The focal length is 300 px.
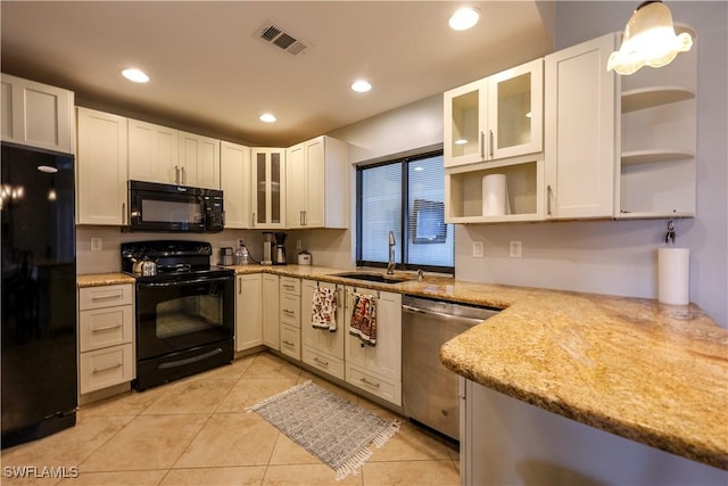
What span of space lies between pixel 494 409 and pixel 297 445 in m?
1.31

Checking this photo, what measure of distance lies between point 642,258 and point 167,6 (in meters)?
2.88

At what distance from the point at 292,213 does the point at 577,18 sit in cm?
284

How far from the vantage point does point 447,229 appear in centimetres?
264

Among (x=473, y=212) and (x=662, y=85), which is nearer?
(x=662, y=85)

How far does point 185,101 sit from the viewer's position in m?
2.72

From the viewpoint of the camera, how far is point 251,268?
10.6 ft

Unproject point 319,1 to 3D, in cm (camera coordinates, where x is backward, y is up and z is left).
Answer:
(-156, 124, 23)

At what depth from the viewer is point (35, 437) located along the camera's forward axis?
1851 millimetres

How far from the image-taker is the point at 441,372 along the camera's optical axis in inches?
71.1

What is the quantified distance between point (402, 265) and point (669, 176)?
1.95m

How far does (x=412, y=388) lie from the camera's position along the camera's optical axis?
6.46 ft

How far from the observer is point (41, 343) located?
6.09ft

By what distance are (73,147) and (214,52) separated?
3.78 ft

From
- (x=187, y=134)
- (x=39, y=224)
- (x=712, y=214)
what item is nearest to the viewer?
(x=712, y=214)

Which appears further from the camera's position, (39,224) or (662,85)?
(39,224)

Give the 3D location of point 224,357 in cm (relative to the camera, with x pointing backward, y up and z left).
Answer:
(-288, -109, 132)

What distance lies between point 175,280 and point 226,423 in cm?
124

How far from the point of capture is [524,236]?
210 cm

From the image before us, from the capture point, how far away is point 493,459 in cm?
103

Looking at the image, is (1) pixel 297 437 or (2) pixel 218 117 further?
(2) pixel 218 117

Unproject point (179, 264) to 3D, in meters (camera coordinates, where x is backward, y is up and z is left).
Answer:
(-3.02, -0.22, 1.84)

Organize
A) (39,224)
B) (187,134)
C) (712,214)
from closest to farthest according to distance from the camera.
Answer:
1. (712,214)
2. (39,224)
3. (187,134)
